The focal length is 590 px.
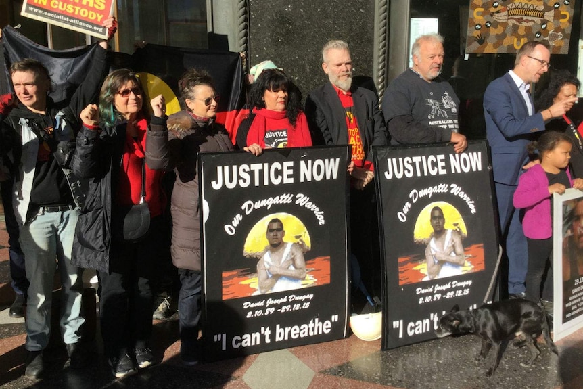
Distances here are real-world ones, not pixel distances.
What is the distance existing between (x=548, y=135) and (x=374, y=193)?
131cm

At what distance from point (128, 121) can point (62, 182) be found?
534 mm

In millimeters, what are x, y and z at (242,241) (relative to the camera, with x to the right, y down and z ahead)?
(-295, 285, 3568)

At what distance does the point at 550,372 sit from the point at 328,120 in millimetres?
2214

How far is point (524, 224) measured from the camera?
14.4ft

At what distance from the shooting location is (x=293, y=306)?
12.4ft

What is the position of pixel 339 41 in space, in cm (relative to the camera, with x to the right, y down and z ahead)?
(36, -114, 444)

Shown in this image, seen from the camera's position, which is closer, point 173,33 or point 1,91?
point 1,91

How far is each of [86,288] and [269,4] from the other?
280 cm

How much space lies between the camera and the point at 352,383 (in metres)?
3.50

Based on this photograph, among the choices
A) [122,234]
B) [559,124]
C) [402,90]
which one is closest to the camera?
[122,234]

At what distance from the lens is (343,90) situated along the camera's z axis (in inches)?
172

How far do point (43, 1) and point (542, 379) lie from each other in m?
4.04

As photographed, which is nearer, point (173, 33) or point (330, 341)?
point (330, 341)

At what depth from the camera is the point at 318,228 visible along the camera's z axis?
3771 millimetres

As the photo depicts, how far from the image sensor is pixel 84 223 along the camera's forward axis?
343 cm

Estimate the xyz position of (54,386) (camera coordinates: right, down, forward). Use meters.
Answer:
(-1.38, 1.12, 3.47)

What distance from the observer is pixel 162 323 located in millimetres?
4414

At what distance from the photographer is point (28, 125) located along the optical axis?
342cm

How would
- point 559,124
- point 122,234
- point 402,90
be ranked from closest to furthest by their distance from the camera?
1. point 122,234
2. point 402,90
3. point 559,124

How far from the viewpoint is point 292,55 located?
5.20 metres

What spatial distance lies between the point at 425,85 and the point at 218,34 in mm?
1933

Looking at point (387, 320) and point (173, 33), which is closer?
point (387, 320)
